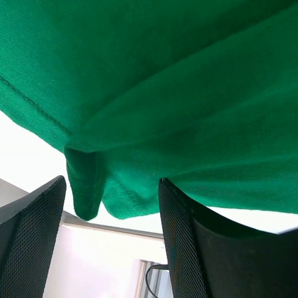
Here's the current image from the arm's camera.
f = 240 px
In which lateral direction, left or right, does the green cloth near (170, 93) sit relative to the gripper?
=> right
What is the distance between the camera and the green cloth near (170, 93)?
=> 8.0 centimetres
